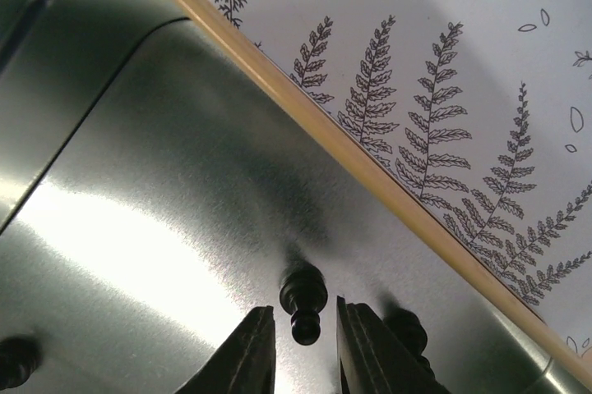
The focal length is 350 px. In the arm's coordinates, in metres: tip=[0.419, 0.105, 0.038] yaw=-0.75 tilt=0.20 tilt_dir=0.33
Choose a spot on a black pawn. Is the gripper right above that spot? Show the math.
Black pawn: pixel (303, 290)
Where the gripper would land: (310, 301)
Offset right in the picture ≈ -0.001 m
Offset up in the picture ≈ 0.001 m
Picture right, in the arm's axes = (cos(yaw), sin(yaw)) = (cos(-0.75), sin(-0.75)) = (0.732, -0.682)
Picture up, in the arm's axes = (-sin(yaw), cos(yaw)) = (0.682, 0.732)
Move = offset right × picture right + offset up × picture up = -0.001 × (0.732, -0.682) + 0.001 × (0.682, 0.732) = (0.000, 0.001) m
New position = tip + move = (0.419, 0.105) + (0.000, 0.001) = (0.419, 0.106) m
Length of the move = √(0.000² + 0.001²) = 0.001 m
Lined up (within 0.02 m)? 0.001 < 0.02, so yes
